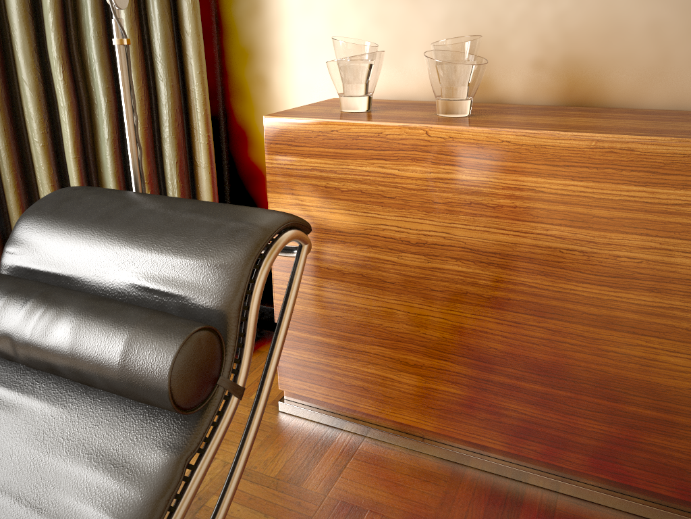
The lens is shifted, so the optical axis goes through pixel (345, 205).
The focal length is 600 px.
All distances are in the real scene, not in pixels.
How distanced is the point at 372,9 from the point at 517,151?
0.75 metres

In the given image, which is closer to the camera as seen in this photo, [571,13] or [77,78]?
[571,13]

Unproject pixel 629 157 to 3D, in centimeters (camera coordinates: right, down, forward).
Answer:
(57, -10, 119)

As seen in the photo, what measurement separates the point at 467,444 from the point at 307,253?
0.81 m

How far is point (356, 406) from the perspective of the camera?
5.45 ft

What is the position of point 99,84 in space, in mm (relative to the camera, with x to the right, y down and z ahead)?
(-729, -358, 1766)

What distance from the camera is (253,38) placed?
199cm

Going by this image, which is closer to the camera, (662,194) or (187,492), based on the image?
(187,492)

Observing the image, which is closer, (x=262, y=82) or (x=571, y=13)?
(x=571, y=13)

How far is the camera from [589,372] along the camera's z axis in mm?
1349

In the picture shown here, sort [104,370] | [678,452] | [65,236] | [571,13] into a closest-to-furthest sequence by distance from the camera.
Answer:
[104,370] → [65,236] → [678,452] → [571,13]

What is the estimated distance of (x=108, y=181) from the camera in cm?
185

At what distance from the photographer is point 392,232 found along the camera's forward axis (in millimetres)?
1468

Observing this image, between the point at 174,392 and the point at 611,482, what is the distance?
3.71 feet

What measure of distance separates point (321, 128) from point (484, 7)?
1.97 feet

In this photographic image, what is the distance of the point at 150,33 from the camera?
70.4 inches

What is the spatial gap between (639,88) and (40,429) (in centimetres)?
153

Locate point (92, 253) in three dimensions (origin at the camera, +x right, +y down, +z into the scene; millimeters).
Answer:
(-455, 86, 1071)

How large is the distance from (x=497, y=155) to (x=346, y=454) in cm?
91

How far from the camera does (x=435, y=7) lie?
1710 millimetres

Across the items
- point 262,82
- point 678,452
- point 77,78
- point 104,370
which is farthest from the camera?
point 262,82

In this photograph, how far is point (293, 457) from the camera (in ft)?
5.29

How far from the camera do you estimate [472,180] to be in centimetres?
135
